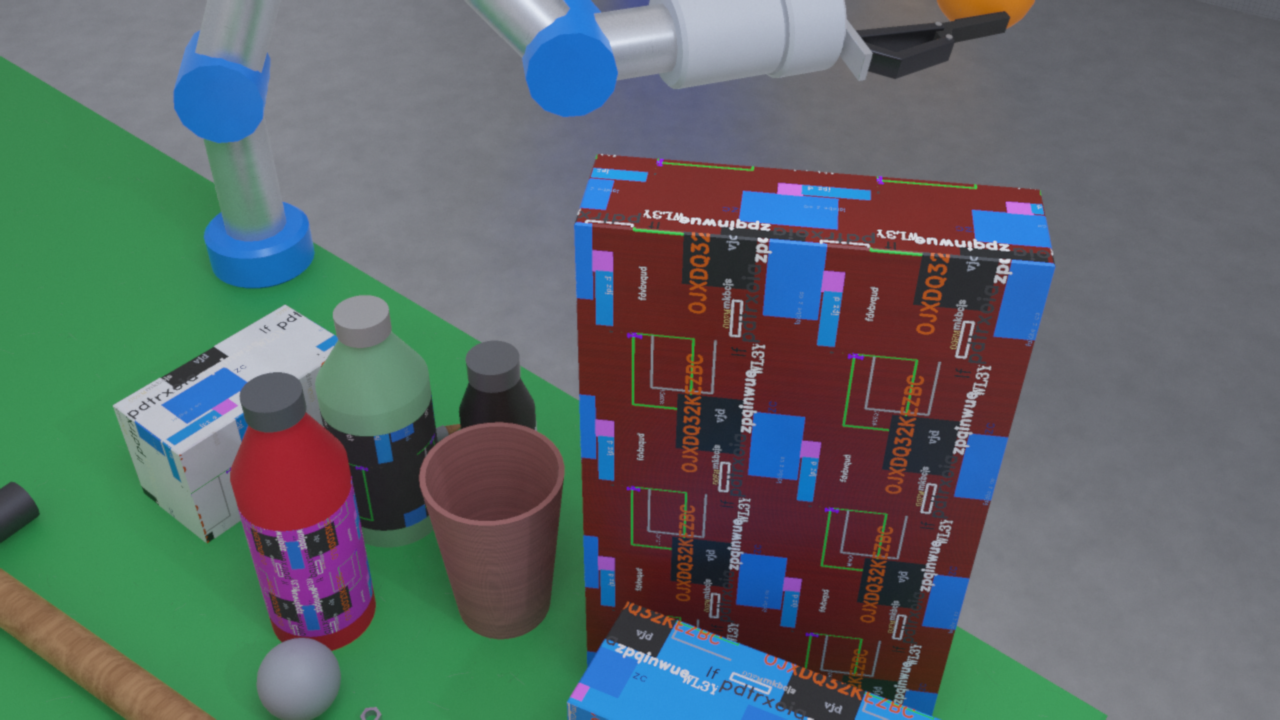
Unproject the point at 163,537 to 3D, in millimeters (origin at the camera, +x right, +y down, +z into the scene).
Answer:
(-290, 108, 760)

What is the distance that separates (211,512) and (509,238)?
1548 millimetres

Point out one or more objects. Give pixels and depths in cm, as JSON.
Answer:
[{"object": "bottle", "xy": [300, 517], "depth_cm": 62.7}, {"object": "cup", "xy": [499, 552], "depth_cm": 64.4}]

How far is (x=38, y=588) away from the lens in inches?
28.69

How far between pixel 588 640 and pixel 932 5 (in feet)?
8.830

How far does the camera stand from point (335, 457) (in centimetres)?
63.6

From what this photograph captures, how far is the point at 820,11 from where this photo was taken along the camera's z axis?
0.841 metres

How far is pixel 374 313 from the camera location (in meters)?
0.678

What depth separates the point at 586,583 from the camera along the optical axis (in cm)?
62.8

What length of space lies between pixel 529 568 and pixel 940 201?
11.74 inches

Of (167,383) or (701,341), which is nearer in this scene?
(701,341)

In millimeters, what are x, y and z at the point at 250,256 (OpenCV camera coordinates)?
(-290, -77, 930)

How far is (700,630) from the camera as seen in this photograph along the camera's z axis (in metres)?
0.592

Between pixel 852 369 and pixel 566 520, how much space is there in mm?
305

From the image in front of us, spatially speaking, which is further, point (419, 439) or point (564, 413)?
point (564, 413)

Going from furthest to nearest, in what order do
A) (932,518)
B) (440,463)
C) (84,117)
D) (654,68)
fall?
(84,117), (654,68), (440,463), (932,518)

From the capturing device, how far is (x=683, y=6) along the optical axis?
81.8 centimetres

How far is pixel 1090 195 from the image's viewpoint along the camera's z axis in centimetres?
239.1
